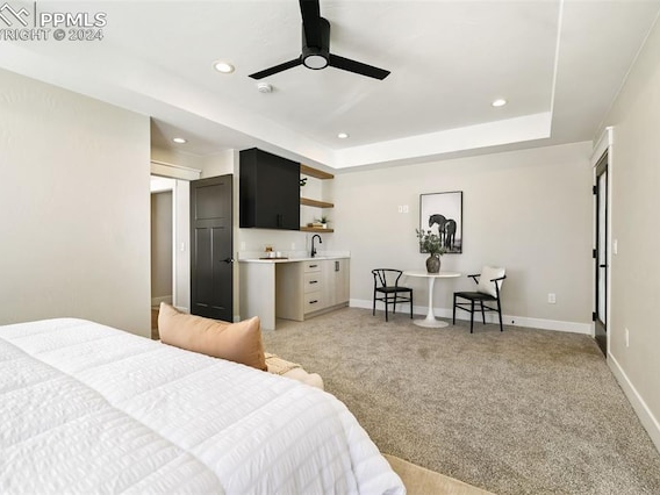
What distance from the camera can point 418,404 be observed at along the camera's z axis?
2.27m

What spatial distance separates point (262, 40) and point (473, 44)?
1.65 m

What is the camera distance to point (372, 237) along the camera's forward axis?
18.6 ft

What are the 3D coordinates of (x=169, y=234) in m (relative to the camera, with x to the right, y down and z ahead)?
(-3.09, -0.26, 6.39)

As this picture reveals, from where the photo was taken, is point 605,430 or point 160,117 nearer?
point 605,430

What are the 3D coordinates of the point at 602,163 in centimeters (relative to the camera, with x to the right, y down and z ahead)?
(287, -89, 348)

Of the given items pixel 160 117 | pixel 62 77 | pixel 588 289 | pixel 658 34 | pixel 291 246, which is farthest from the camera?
pixel 291 246

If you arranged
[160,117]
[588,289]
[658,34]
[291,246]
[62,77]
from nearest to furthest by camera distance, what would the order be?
[658,34] → [62,77] → [160,117] → [588,289] → [291,246]

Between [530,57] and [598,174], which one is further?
[598,174]

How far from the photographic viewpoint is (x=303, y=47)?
7.39ft

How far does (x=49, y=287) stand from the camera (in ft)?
8.68

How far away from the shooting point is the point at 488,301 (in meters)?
4.52

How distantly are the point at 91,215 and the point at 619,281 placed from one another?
4447 millimetres

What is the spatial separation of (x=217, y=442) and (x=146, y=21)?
2800 millimetres

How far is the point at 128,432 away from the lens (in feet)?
2.68

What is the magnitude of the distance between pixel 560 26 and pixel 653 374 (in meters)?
2.15

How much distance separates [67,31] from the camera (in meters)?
2.41

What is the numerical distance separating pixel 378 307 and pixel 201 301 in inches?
110

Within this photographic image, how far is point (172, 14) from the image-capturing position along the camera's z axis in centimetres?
231

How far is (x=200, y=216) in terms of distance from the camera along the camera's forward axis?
4.76 meters

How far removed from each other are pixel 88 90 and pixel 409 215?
13.9ft

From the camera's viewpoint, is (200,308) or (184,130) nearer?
(184,130)

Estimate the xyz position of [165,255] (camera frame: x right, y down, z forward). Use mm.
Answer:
(-3135, 144, 6355)
